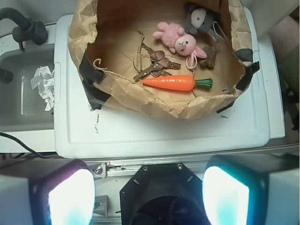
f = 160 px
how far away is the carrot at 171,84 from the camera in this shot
11.0 in.
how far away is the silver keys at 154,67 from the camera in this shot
11.7 in.
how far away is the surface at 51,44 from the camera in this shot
12.6 in.
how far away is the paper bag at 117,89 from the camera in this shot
7.1 in.
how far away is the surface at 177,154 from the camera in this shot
11.2 in.
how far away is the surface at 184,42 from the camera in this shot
10.4 in.
